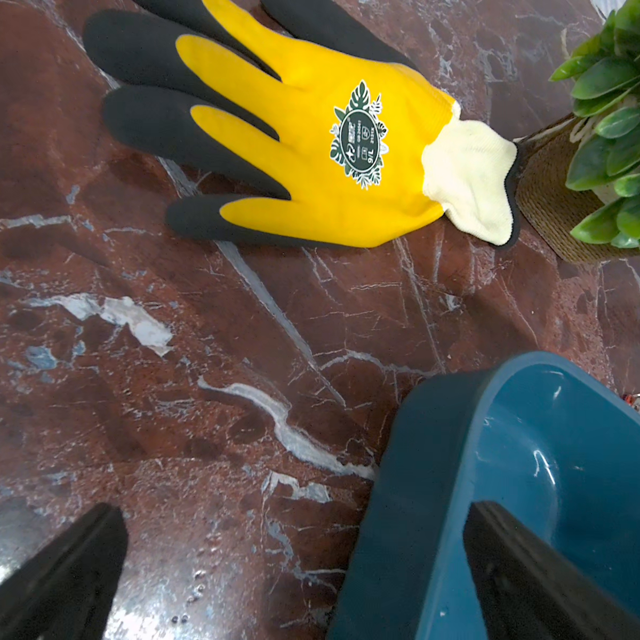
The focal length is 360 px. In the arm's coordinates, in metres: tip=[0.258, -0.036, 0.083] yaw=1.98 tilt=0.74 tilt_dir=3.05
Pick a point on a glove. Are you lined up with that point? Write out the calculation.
Glove: at (333, 129)
Going straight down, the gripper lands at: (227, 464)
Offset right in the image ~ 0.041 m
Offset up in the image ~ 0.148 m
Image right, in the arm's axes = (cos(yaw), sin(yaw)) = (cos(1.98), sin(1.98)) = (-0.398, 0.917)
Image up, in the arm's axes = (-sin(yaw), cos(yaw)) = (-0.917, -0.398)
Move = offset right * image right + offset up * image up = 0.041 * (-0.398, 0.917) + 0.148 * (-0.917, -0.398) = (-0.152, -0.021) m
New position = tip + move = (0.258, -0.036) + (-0.152, -0.021) = (0.106, -0.057) m
Length of the move = sqrt((-0.152)**2 + (-0.021)**2) = 0.153 m
Lined up (within 0.02 m)? 0.153 >= 0.02, so no
